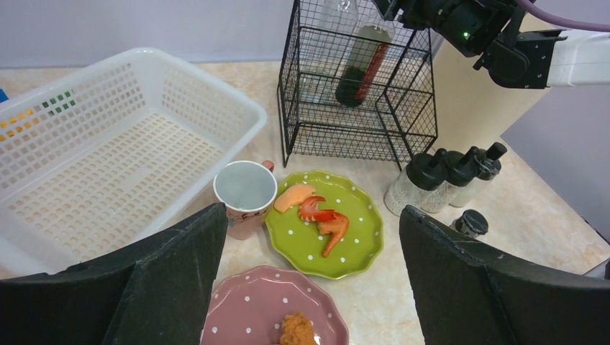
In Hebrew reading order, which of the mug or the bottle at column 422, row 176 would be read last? the mug
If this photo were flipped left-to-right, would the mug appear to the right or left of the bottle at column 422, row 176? right
